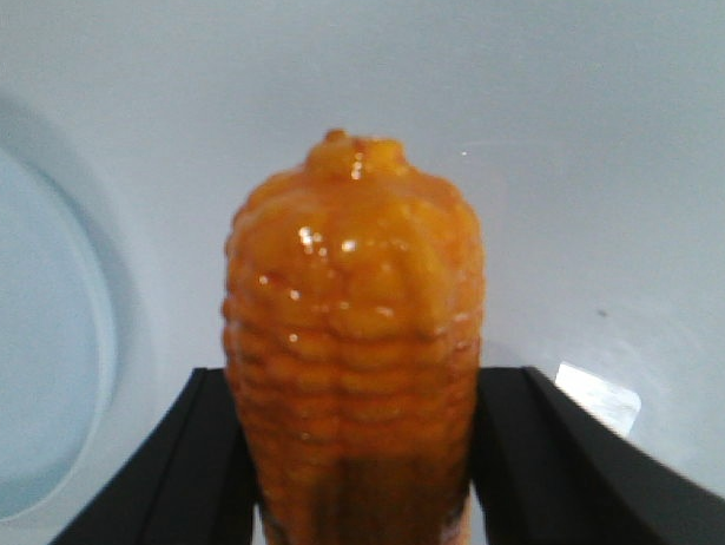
[request] Compare pixel (702,269) with pixel (294,388): which one is closer to the camera?
[reply] Pixel (294,388).
[request] Is pixel (357,505) at a shallower depth than pixel (608,312)?
[reply] Yes.
[request] Along the viewing direction, how far away is pixel (544,261)?
[reply] 0.194 metres.
[request] Estimate the real-world distance between pixel (608,312) and pixel (702,269).
[reply] 0.030 metres.
[request] If I'm looking through this camera, how far away is pixel (697,94)?
[reply] 0.175 metres.
[request] What's the distance to pixel (705,35) from the camera position?
[reply] 0.172 metres.
[request] Now find how far pixel (697,94) is from pixel (294,388).
[reply] 0.158 metres.
